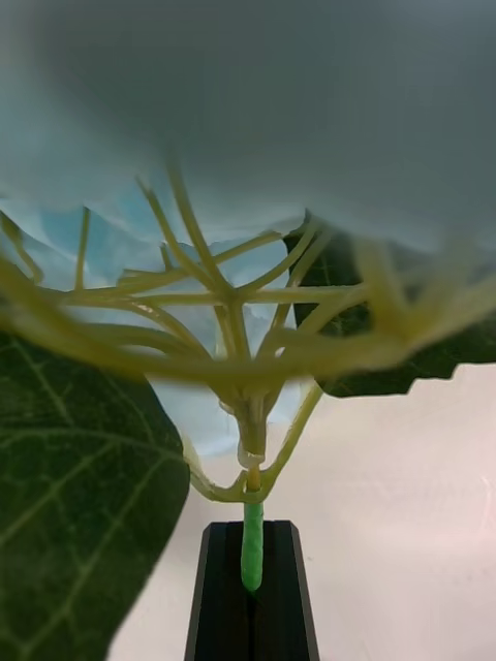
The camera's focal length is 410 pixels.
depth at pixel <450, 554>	12.7 cm
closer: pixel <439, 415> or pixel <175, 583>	pixel <439, 415>
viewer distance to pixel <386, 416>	11.6 cm
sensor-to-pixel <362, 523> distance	12.5 cm
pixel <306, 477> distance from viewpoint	12.2 cm
